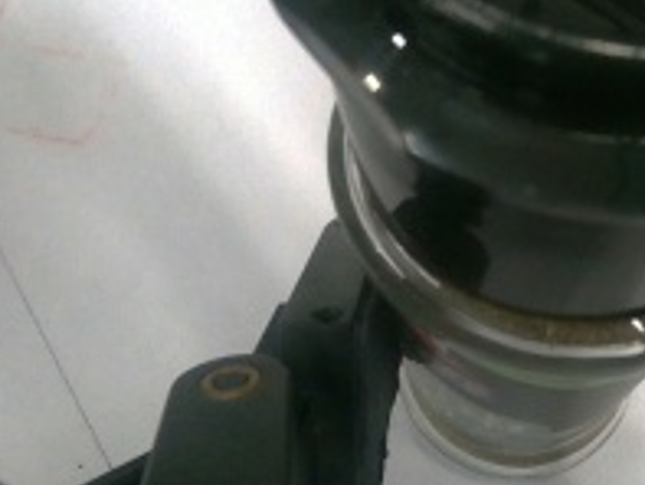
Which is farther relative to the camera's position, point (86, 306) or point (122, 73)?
point (122, 73)

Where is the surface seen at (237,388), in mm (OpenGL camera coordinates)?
(-7, -13, -65)

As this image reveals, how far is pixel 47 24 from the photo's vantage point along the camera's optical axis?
0.605 feet

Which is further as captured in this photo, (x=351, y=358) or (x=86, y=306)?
(x=86, y=306)

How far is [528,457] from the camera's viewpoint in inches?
3.78

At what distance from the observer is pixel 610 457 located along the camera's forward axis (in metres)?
0.120

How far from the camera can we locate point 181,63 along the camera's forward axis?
17.3 cm

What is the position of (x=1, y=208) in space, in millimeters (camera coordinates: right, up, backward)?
(-65, 7, -163)

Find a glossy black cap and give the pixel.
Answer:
(640, 11)

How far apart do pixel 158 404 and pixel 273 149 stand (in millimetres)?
57

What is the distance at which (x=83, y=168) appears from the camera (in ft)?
0.539

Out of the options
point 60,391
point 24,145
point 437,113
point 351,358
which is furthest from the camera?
point 24,145

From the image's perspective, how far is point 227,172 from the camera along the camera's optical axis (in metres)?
0.159

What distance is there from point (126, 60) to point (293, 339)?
0.124m

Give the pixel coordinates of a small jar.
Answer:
(515, 385)

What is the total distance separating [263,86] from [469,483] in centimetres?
9.7

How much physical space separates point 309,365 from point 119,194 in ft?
0.332

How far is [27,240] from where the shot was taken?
159 mm

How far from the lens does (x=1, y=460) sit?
0.457ft
